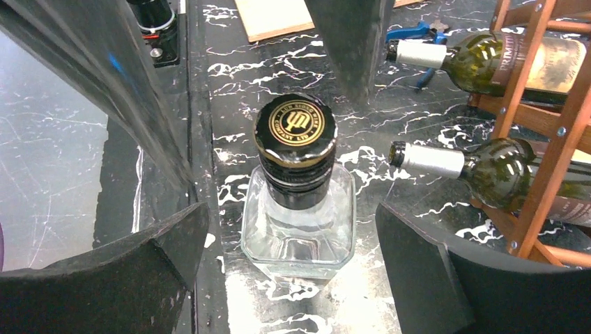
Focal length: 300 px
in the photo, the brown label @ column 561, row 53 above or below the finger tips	above
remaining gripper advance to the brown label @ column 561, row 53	22 cm
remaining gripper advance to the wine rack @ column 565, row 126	9 cm
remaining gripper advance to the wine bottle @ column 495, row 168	10 cm
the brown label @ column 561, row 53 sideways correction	right by 30 cm
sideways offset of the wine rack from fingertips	right by 21 cm
